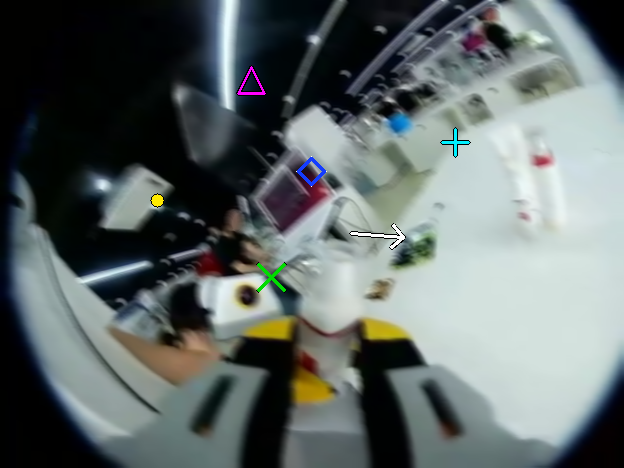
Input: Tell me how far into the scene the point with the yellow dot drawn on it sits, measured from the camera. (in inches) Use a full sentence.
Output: Seen from the camera, the point with the yellow dot drawn on it lies at a depth of 90.4 inches.
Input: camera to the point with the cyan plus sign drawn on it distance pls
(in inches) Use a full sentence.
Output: Looking through the camera, the point with the cyan plus sign drawn on it is about 31.8 inches away.
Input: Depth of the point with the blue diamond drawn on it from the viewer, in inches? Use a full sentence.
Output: The distance from the camera to the point with the blue diamond drawn on it is 27.7 inches.
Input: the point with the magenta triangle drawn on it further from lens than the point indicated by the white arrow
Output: Yep
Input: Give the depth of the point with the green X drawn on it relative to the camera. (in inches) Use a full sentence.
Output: The camera is separated from the point with the green X drawn on it by 25.9 inches.
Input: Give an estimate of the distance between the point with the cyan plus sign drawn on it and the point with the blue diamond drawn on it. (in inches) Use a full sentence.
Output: The Euclidean distance from the point with the cyan plus sign drawn on it to the point with the blue diamond drawn on it measures 29.3 inches.
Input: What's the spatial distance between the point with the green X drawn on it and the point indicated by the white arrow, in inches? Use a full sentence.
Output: The distance of the point with the green X drawn on it from the point indicated by the white arrow is about 17.3 inches.
